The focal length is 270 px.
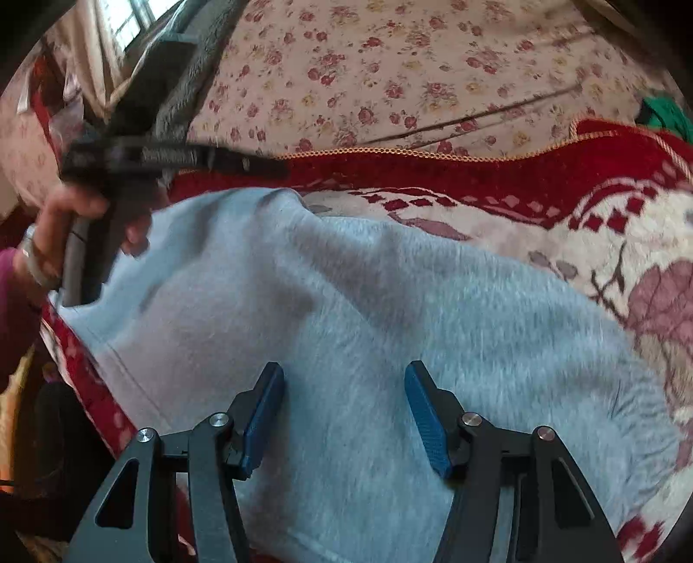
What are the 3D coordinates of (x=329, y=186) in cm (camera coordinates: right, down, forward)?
(-1.8, -14.8, 33.1)

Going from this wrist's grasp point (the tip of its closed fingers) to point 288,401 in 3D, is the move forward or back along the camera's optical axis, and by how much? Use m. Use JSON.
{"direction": "back", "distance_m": 0.029}

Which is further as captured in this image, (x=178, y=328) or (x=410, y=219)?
(x=410, y=219)

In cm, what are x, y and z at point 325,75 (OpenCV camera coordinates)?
(-2.8, -36.3, 31.9)

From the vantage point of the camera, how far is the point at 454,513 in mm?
40

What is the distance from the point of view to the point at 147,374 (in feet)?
0.42

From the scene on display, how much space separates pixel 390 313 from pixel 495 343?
4.8cm

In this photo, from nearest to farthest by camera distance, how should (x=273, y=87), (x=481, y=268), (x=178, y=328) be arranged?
(x=481, y=268)
(x=178, y=328)
(x=273, y=87)

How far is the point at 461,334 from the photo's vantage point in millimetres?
104

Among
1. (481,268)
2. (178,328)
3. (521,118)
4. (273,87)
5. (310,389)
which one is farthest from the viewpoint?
(273,87)

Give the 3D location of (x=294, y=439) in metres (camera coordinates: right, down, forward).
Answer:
(-0.018, 0.054, 0.090)

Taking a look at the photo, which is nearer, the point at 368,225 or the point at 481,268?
the point at 481,268

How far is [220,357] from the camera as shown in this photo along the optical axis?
123mm

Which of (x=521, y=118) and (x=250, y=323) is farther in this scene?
(x=521, y=118)

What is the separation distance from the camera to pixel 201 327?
0.14 metres

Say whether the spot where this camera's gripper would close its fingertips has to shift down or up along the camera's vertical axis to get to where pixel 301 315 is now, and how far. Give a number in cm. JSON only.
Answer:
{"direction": "up", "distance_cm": 2.9}

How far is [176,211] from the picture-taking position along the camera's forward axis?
0.780 ft

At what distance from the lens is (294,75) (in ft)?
1.09

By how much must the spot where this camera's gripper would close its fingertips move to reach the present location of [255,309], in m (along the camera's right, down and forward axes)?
(-0.046, -0.031, 0.002)

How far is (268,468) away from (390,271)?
10.4cm

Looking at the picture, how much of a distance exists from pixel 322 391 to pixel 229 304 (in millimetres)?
77

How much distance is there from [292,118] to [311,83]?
0.231ft

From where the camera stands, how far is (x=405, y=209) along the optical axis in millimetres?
265

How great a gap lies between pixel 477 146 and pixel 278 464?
1.343 ft

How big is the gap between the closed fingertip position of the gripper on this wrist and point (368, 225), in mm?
80

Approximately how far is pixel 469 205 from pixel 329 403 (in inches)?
10.44

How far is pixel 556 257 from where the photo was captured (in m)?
0.19
